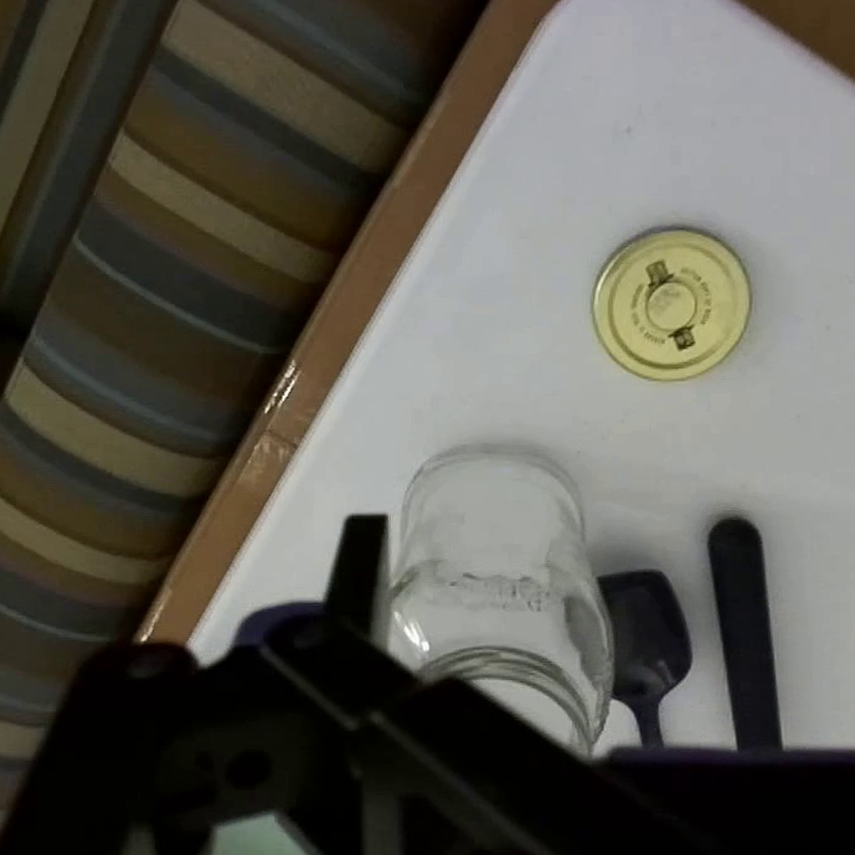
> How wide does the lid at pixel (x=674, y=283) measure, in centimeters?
7 cm wide.
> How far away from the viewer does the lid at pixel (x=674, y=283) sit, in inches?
Looks like 15 in.
